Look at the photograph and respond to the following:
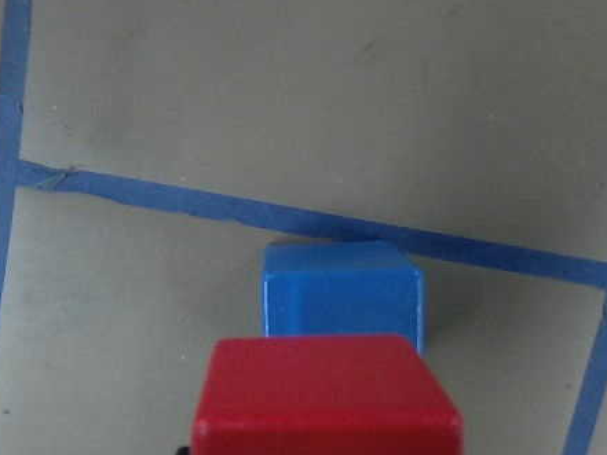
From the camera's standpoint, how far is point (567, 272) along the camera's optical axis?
247 millimetres

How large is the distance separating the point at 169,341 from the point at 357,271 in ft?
0.294

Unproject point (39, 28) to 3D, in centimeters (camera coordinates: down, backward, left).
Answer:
(-7.1, -22.4, 9.4)

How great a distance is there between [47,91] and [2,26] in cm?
2.7

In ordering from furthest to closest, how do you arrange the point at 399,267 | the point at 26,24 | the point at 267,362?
the point at 26,24, the point at 399,267, the point at 267,362

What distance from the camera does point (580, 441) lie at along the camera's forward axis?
258mm

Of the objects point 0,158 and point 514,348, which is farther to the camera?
point 514,348

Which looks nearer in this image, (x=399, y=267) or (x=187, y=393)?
(x=399, y=267)

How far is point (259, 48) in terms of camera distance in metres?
0.229

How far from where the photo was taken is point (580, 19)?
0.233 metres

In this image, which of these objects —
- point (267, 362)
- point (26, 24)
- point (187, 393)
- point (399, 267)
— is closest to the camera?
point (267, 362)

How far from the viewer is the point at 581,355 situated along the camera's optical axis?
252 millimetres

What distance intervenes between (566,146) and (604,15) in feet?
0.155

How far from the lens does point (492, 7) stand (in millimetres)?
231

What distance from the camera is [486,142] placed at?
0.781 feet

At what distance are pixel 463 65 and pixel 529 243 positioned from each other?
2.81 inches

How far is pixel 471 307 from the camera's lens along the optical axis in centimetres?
24.7

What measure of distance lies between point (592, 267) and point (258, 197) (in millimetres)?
130

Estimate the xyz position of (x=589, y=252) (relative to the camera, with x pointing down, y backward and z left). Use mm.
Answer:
(10, -246, -108)

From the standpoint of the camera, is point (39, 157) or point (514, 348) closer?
point (39, 157)

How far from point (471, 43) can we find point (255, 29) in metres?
0.077

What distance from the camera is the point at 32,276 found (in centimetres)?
23.7

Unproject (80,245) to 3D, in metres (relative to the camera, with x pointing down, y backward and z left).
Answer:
(0.007, -0.236, 0.084)
